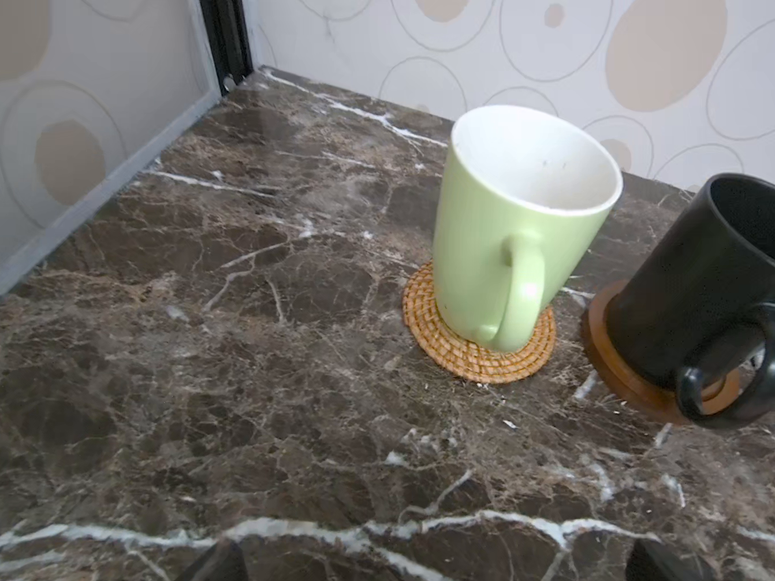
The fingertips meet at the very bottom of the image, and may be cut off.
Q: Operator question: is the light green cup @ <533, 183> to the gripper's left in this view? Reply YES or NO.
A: NO
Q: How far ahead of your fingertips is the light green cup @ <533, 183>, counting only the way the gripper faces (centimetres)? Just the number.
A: 18.0
